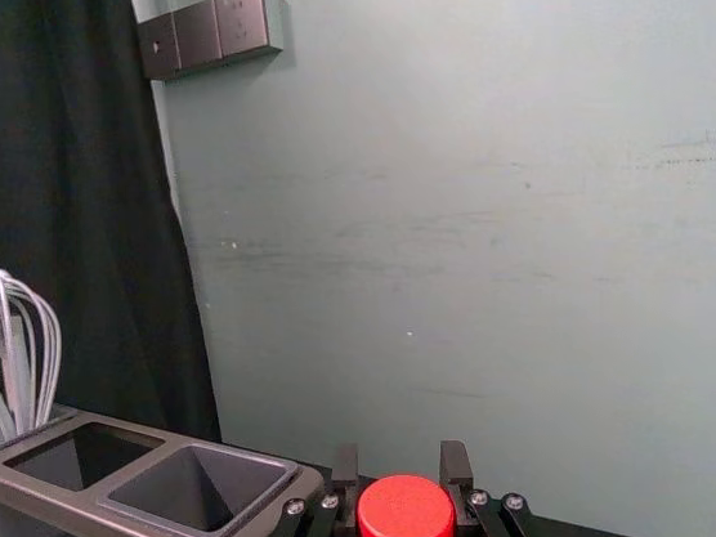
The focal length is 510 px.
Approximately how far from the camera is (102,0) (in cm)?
80.4

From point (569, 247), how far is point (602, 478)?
317 mm

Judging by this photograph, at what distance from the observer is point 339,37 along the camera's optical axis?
0.705 meters

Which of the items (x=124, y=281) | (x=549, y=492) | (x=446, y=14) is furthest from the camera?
(x=124, y=281)

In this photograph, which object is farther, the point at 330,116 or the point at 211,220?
the point at 211,220

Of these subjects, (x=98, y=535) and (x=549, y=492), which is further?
(x=549, y=492)

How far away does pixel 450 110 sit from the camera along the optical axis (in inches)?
25.72

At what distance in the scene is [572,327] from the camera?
64.0 cm

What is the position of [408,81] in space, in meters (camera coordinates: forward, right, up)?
(0.671, 0.067, 0.247)

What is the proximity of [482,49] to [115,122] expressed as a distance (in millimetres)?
589

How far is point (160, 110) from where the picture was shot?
87.5 cm

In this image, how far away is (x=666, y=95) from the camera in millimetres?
537

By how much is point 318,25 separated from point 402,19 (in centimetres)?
12.9

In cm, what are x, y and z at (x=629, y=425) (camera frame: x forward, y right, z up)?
(63.4, 34.5, -20.0)

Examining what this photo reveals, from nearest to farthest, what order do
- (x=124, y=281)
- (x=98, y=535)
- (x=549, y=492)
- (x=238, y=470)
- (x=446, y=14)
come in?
(x=98, y=535) → (x=238, y=470) → (x=446, y=14) → (x=549, y=492) → (x=124, y=281)

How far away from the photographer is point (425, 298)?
2.395 ft

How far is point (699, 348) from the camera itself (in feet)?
1.886

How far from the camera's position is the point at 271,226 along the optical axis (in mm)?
835

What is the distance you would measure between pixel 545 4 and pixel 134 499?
620 millimetres

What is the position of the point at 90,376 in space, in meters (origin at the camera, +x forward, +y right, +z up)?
(0.869, -0.459, -0.186)

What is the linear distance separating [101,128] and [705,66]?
832mm

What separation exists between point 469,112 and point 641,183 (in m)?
0.220

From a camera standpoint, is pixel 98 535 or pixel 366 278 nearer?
pixel 98 535
